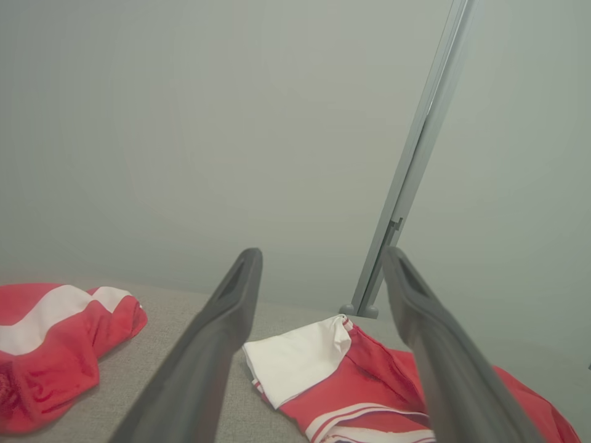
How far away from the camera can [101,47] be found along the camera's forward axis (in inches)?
22.68

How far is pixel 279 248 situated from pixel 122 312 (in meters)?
0.420

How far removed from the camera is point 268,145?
659mm

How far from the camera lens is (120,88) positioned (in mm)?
599

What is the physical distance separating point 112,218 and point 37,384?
48.2cm

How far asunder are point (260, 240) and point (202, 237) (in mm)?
125

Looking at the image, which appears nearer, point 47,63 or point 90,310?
point 90,310

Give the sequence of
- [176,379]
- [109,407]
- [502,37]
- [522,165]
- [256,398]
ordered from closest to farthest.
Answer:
[176,379] < [109,407] < [256,398] < [502,37] < [522,165]

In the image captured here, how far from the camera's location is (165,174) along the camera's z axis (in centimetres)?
65.1

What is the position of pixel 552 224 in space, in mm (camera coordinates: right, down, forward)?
(731, 6, 777)

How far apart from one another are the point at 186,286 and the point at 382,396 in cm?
54.4

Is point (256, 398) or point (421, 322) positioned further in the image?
point (256, 398)

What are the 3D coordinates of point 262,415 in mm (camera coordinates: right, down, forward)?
(-29, 174, 265)

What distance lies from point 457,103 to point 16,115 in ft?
2.935

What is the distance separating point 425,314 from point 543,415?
371 mm

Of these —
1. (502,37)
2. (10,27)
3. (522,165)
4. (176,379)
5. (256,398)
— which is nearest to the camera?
(176,379)

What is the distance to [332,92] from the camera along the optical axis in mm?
644

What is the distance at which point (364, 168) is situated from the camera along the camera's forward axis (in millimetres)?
696

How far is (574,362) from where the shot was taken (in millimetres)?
504

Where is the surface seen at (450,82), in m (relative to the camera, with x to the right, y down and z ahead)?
(0.353, -0.318, 0.661)

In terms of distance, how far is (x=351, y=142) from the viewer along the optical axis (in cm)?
67.6

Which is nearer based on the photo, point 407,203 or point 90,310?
point 90,310

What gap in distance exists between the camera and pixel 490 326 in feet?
2.833
